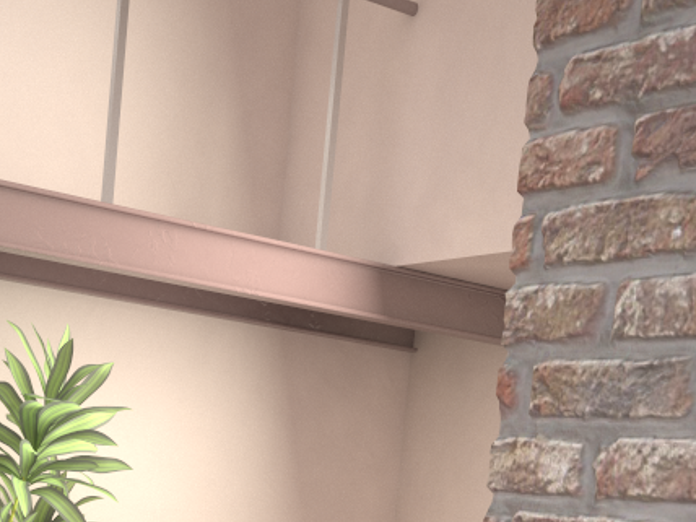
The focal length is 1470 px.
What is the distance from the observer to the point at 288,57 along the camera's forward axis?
6511mm

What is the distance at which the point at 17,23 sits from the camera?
5.80 metres

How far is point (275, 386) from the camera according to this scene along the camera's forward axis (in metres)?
6.22

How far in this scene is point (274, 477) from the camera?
20.3 ft

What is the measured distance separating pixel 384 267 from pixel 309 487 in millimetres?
1141

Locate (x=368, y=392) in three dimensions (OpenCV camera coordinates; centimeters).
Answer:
(9, 57, 650)

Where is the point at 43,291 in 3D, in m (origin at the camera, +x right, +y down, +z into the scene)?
(-1.14, 0.12, 5.65)

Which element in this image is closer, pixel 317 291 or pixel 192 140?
pixel 317 291

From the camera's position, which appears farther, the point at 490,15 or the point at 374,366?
the point at 374,366

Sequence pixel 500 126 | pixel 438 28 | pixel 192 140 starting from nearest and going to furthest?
pixel 500 126
pixel 438 28
pixel 192 140

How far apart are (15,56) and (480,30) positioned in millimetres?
1715

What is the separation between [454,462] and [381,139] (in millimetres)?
1375

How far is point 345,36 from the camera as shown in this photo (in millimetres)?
5681

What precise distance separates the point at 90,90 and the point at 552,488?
4.68m

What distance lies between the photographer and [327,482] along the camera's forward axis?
6.34 m

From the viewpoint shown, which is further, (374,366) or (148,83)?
(374,366)

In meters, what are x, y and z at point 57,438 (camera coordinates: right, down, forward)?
(-0.97, 0.58, 4.90)

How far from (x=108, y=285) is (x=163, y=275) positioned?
0.74 meters

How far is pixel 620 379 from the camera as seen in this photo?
1.47 metres

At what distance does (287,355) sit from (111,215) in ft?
4.68

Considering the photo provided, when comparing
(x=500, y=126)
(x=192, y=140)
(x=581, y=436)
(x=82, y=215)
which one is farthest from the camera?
(x=192, y=140)

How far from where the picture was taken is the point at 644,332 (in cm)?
146

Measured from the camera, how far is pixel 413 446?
6.52m
